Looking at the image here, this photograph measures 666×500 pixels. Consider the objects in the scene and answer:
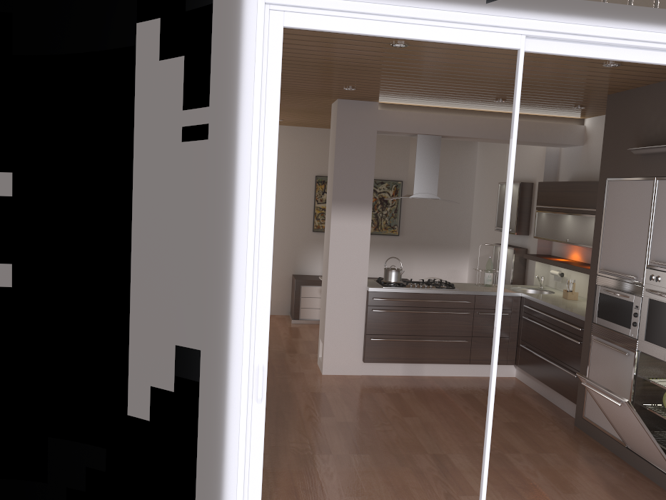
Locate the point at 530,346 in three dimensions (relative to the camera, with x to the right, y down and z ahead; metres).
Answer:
(1.94, 0.95, 6.21)

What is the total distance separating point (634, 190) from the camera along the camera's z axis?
15.2ft

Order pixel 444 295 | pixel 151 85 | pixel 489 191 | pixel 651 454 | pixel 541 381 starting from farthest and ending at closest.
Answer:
pixel 489 191, pixel 444 295, pixel 541 381, pixel 651 454, pixel 151 85

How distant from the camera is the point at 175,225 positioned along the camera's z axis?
2583 millimetres

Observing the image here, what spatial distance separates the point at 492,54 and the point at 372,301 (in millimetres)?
2967

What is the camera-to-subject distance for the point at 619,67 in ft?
13.2

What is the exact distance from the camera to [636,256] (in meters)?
4.57

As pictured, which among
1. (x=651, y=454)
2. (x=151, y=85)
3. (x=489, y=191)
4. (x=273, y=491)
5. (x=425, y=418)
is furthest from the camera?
(x=489, y=191)

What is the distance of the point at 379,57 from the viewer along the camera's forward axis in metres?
4.12

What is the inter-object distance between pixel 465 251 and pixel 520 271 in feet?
7.28

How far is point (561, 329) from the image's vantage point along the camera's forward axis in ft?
18.5

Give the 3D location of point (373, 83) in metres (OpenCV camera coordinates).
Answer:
(0.33, -1.34, 5.12)

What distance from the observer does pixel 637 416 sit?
153 inches

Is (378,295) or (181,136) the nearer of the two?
(181,136)

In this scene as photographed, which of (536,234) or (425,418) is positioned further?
(536,234)

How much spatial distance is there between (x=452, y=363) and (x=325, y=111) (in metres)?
3.07

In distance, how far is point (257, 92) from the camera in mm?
2584

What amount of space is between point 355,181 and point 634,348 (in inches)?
113

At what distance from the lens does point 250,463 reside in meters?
2.76

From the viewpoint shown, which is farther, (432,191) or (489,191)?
(489,191)

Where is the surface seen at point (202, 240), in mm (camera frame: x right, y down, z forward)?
(-537, -40, 2605)

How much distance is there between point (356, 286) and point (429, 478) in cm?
246

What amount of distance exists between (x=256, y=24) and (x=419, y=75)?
7.61 feet
